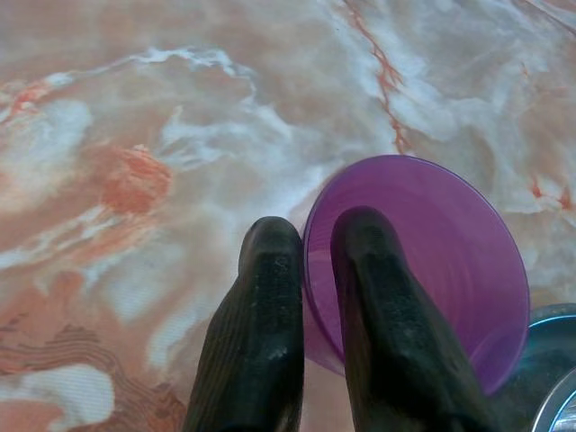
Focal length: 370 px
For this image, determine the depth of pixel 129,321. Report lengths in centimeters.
Its depth is about 16.1 centimeters.
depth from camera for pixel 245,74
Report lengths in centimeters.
The camera is 24.5 centimeters from pixel 245,74.
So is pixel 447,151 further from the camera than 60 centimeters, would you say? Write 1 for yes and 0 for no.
0
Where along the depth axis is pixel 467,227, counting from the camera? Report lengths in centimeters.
Roughly 12.9 centimeters from the viewpoint.
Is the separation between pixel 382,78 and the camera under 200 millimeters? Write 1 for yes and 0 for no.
0
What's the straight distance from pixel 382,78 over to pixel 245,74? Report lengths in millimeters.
Approximately 105 millimeters.
